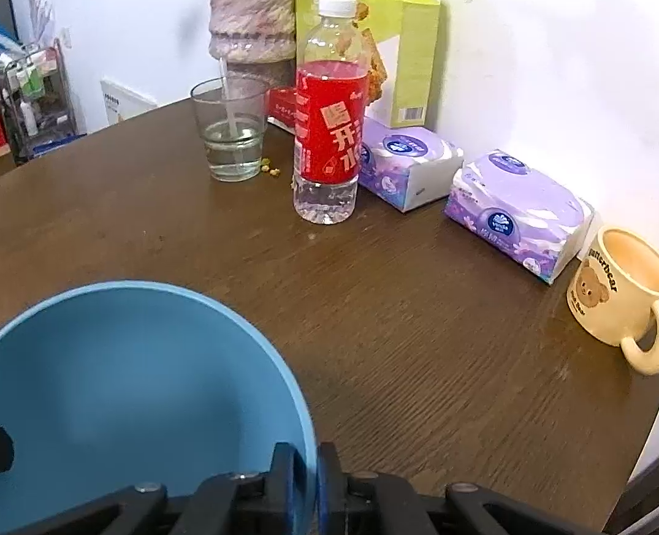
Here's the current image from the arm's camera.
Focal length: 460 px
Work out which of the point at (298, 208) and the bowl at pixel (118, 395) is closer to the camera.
bowl at pixel (118, 395)
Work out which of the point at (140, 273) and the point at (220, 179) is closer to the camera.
point at (140, 273)
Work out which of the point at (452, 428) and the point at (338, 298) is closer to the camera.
point at (452, 428)
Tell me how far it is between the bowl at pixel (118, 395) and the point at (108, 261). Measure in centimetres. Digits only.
27.6
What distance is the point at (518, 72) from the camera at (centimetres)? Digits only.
44.6
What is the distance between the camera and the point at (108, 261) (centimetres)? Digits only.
41.6
